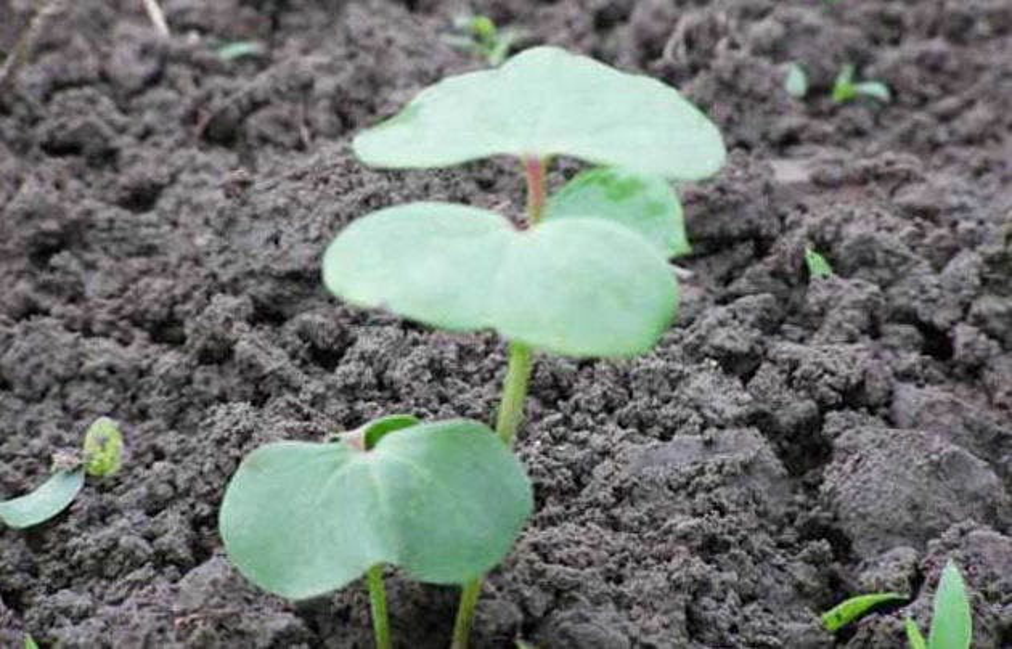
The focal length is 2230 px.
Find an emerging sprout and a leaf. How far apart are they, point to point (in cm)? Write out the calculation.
Emerging sprout: at (856, 609), depth ≈ 34.9 cm
Leaf: at (550, 121), depth ≈ 30.7 cm
Offset across the image ≈ 8.7 cm
Depth offset = 34.9 − 30.7 = 4.2 cm
Straight-line distance = √(offset across the image² + depth offset²) = √(8.7² + 4.2²) = 9.7 cm
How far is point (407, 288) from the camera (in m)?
0.282
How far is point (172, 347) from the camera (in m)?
0.405
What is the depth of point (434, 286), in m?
0.281
